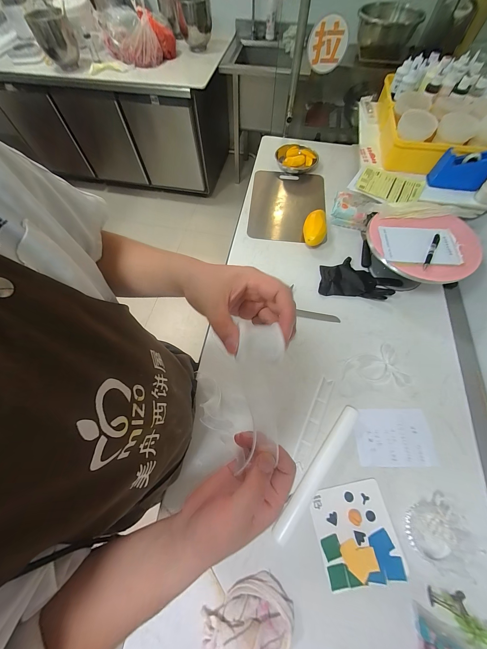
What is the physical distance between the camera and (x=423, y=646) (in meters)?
0.415

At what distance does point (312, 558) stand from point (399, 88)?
1382 millimetres

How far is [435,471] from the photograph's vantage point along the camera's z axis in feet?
1.763

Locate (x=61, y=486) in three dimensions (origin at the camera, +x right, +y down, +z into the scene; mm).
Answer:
(-154, 137, 191)

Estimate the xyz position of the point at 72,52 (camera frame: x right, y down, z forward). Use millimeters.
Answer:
(-1238, -1964, 1637)

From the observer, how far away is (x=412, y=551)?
47.2 cm

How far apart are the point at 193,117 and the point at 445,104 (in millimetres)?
1625

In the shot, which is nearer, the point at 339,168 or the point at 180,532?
the point at 180,532

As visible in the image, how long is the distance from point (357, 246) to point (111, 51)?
245.0 cm

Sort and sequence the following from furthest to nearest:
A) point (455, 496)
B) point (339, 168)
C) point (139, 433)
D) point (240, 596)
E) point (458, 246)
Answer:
point (339, 168)
point (458, 246)
point (455, 496)
point (240, 596)
point (139, 433)

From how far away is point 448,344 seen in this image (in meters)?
0.663

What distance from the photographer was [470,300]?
72.5 centimetres

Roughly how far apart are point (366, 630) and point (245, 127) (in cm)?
296.6

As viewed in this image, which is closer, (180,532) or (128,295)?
(180,532)

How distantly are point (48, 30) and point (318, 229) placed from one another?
237.5cm

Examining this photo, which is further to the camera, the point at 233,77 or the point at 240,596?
the point at 233,77

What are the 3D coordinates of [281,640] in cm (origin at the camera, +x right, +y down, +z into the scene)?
(6.9, 56.7, 40.7)

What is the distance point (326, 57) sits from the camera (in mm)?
879

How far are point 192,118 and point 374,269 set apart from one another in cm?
182.2

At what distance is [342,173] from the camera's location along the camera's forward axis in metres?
0.971

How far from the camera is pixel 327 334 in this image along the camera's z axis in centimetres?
67.9

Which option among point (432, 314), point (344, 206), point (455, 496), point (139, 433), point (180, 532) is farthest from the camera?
point (344, 206)

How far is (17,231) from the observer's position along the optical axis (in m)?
0.184
